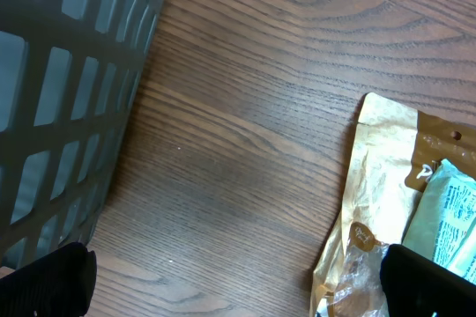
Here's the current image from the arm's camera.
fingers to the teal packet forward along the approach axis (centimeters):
8.2
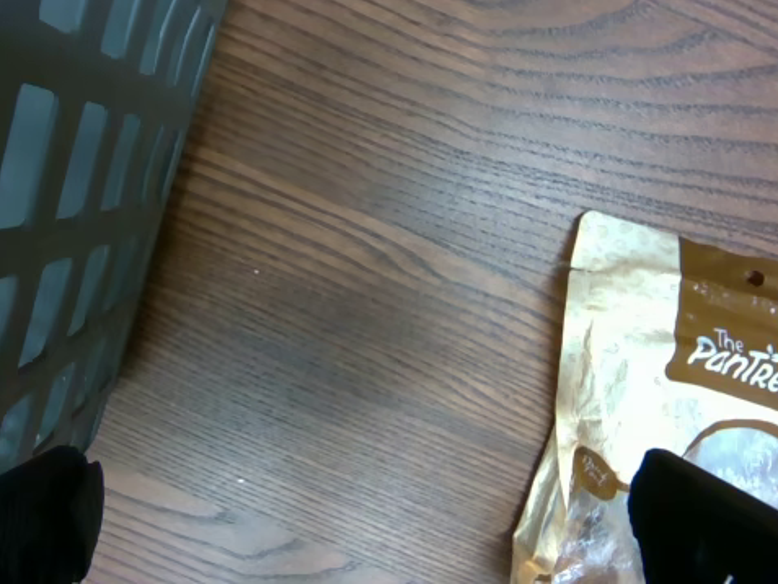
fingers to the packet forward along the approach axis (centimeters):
12.2
